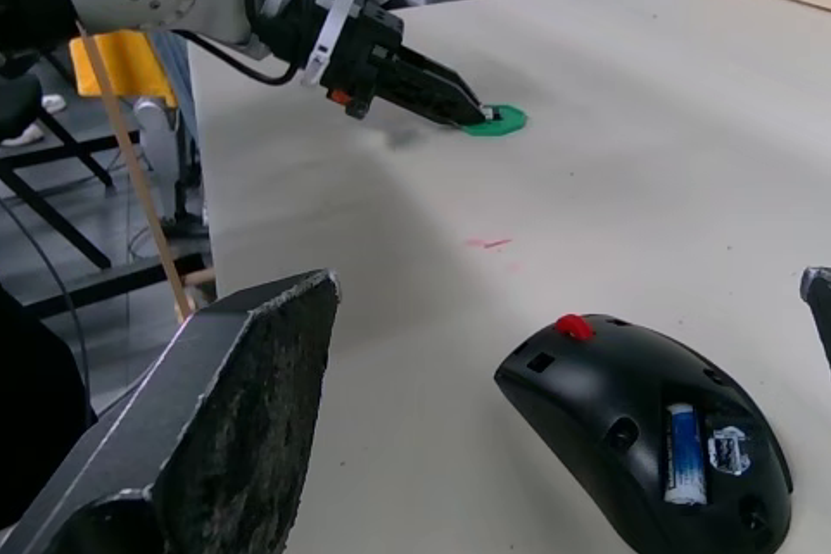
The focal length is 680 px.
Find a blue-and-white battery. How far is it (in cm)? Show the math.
Position in the image: (683, 453)
Edges: (685, 404), (685, 504)
Size in pixels = 504 - 404 = 100 px
Physical size ≈ 3.0 cm
Depth = focal length · physical size / size in pixels = 680 · 3.0 / 100 = 20.4 cm
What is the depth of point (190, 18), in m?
0.405
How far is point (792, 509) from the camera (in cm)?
20.7
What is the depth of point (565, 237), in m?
0.346
